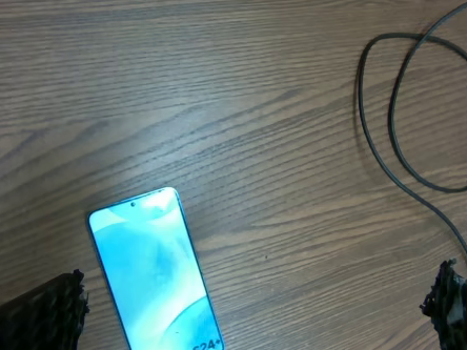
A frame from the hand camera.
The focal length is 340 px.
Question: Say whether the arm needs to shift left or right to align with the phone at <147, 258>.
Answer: left

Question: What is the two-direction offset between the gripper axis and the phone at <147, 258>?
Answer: 0.083 m to the left, 0.116 m down

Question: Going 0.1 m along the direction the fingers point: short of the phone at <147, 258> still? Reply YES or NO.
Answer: YES

